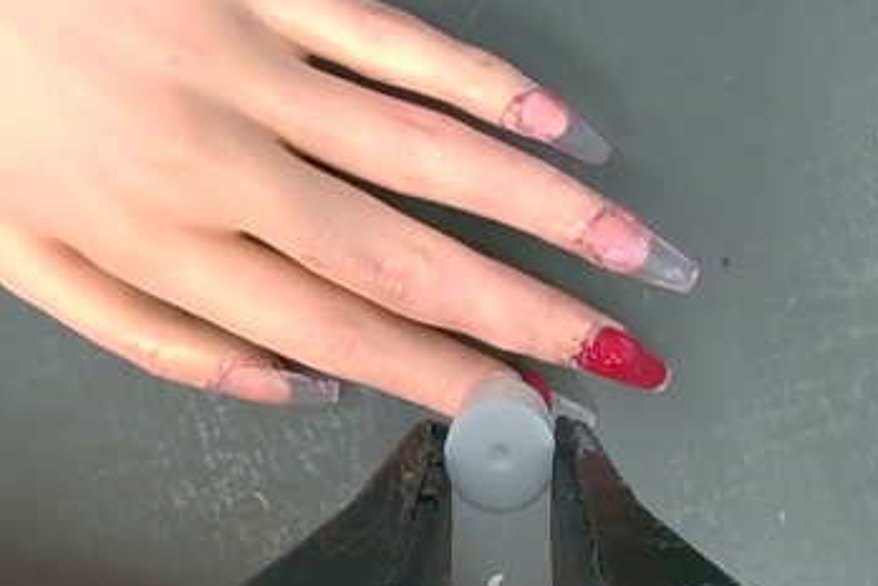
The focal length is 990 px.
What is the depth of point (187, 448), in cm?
22.2
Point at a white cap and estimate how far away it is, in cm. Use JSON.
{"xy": [500, 438], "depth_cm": 12.3}
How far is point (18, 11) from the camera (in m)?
0.170
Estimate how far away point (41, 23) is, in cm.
17.0
